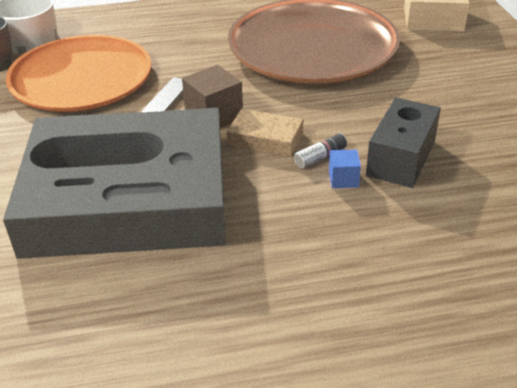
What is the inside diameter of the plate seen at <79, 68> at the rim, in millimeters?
140 mm
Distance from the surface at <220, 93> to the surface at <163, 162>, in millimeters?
115 mm
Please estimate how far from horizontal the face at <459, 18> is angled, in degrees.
90°
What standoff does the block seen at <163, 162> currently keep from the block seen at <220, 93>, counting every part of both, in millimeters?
19 mm
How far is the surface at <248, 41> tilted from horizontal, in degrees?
18°
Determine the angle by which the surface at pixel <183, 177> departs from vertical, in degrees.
90°
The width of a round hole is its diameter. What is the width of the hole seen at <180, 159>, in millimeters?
19 mm
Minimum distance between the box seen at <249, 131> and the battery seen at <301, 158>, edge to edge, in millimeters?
8 mm
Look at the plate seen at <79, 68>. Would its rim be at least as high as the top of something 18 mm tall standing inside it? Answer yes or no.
no
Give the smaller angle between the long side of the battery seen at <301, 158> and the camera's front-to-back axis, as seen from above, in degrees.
55°
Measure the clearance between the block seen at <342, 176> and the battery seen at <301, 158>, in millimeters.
13 mm
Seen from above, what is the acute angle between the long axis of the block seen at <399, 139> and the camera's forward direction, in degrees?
26°
